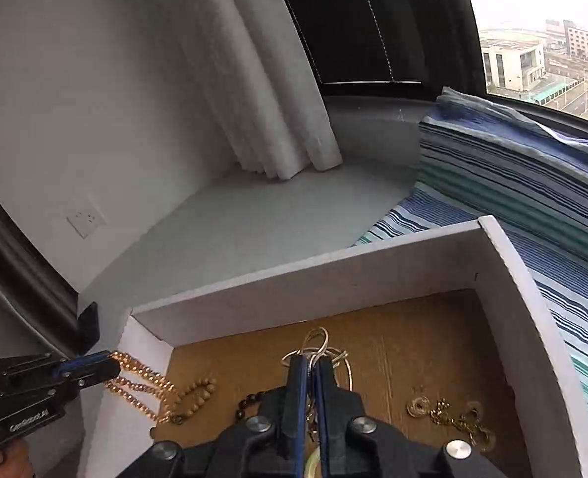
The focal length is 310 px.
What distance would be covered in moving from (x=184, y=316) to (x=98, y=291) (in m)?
0.49

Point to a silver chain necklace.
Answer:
[321, 349]

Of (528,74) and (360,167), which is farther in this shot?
(360,167)

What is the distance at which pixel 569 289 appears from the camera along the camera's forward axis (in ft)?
0.84

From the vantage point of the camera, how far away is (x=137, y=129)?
0.70 m

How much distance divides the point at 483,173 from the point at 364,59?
403 mm

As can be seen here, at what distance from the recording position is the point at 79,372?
0.18 m

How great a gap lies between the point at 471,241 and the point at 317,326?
207 millimetres

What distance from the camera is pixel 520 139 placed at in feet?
1.07

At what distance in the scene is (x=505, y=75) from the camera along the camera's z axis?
384mm

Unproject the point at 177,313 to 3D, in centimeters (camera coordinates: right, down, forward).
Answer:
(-15.2, 9.2, 36.6)

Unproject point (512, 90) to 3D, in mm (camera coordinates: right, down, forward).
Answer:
(377, -283, 389)

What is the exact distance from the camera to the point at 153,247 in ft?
2.36

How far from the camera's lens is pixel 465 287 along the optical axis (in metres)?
0.32

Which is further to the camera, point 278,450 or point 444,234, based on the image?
point 444,234

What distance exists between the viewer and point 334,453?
0.06 metres

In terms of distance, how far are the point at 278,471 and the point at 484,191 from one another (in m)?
0.46

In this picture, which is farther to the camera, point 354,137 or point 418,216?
point 354,137
